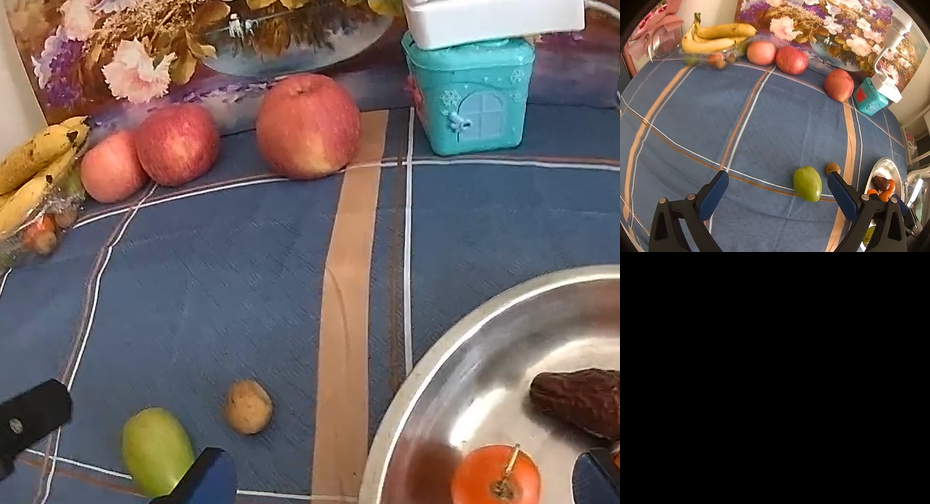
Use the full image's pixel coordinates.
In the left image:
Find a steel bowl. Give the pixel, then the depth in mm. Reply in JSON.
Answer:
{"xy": [541, 303], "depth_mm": 165}

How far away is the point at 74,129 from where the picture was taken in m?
0.359

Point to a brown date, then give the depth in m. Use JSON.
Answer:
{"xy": [592, 403], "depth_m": 0.131}

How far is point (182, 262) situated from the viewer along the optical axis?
0.288m

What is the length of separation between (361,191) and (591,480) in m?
0.229

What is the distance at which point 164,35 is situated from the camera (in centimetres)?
34.1

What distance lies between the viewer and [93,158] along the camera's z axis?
1.178ft

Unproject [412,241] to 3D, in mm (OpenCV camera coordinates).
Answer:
(58, -7, 236)

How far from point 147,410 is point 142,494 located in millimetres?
51

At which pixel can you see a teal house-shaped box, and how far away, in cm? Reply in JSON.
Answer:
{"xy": [469, 94], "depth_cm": 24.9}

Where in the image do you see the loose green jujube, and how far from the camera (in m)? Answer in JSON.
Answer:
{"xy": [157, 451], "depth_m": 0.172}

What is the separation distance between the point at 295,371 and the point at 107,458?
5.21 inches

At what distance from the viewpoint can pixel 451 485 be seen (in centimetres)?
13.7

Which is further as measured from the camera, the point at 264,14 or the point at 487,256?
the point at 264,14

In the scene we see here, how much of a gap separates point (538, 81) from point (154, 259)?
33.6cm

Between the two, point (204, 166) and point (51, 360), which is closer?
point (51, 360)

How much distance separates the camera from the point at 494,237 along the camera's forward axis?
22.3 cm

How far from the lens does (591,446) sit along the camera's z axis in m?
0.139

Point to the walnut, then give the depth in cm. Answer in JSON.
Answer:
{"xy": [248, 407], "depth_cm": 18.4}

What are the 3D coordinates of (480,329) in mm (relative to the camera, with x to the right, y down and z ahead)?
(71, 31, 163)

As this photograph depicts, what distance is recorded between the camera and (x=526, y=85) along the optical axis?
0.242 m
